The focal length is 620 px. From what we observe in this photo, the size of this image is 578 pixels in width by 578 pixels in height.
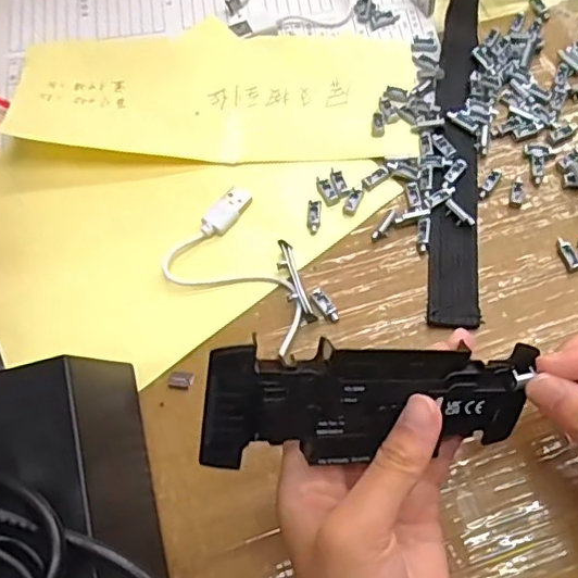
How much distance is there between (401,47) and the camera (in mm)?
378

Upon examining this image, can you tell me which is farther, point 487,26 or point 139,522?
point 487,26

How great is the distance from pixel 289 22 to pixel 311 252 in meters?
0.161

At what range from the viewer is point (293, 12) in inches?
15.92

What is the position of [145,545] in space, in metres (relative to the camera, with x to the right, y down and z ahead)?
(-0.056, 0.101, 0.246)

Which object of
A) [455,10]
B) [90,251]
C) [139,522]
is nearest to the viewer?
[139,522]

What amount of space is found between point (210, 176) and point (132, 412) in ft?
0.445

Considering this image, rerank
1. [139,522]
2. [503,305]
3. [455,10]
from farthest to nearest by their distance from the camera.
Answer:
1. [455,10]
2. [503,305]
3. [139,522]

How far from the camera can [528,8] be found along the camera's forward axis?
385 millimetres

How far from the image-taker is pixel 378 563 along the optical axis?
190 mm

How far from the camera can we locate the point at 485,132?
343mm

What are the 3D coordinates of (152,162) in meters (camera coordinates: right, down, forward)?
(-0.070, -0.065, 0.355)

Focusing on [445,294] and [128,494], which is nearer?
[128,494]

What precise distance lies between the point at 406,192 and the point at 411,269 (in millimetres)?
46

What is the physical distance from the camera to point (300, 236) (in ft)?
1.064

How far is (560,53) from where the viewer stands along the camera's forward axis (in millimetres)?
362

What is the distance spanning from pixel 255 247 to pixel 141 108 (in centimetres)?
11.1

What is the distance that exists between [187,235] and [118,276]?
1.52 inches

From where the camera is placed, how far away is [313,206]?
13.05 inches

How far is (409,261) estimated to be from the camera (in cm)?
31.3

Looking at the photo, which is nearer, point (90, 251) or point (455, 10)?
point (90, 251)

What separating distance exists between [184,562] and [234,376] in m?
0.108

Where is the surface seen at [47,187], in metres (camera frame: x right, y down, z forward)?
(-0.121, -0.050, 0.352)
